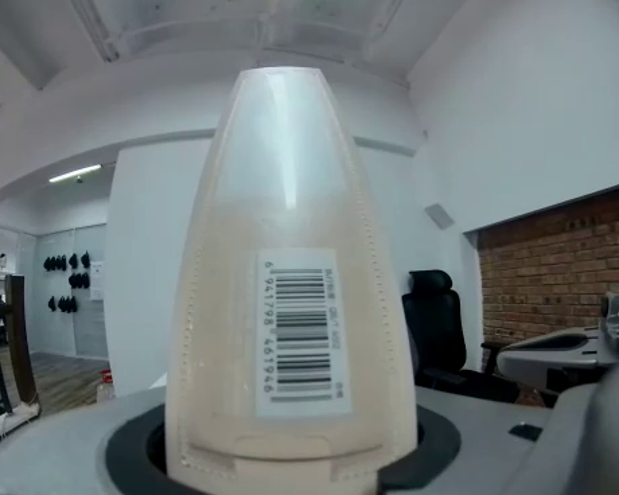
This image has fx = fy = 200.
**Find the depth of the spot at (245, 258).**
I'd estimate 7.6 cm.

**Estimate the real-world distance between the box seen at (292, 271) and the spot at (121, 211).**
Best guess: 149.9 cm.

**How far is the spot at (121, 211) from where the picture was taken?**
Roughly 98.2 cm from the viewpoint.

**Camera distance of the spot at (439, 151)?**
Approximately 156.3 cm.

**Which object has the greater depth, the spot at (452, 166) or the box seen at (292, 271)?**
It's the spot at (452, 166).

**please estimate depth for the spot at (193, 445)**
Looks like 4.2 cm.

